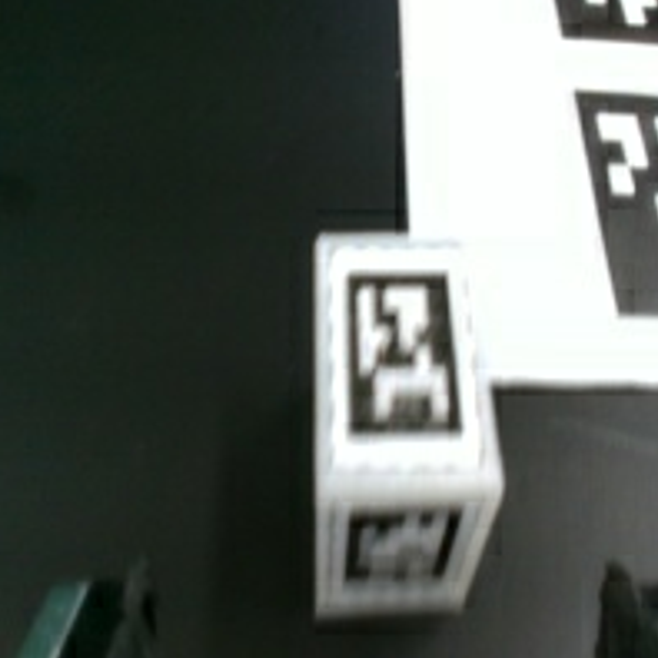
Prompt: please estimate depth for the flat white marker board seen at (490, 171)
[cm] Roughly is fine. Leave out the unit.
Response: 15

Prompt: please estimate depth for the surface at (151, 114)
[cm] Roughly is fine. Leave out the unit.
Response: 15

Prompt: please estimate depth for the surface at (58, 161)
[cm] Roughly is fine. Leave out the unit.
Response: 15

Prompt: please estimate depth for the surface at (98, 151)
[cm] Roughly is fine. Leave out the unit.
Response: 15

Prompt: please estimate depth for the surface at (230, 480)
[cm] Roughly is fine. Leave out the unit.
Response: 12

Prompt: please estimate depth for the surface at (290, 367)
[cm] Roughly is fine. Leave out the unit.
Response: 13

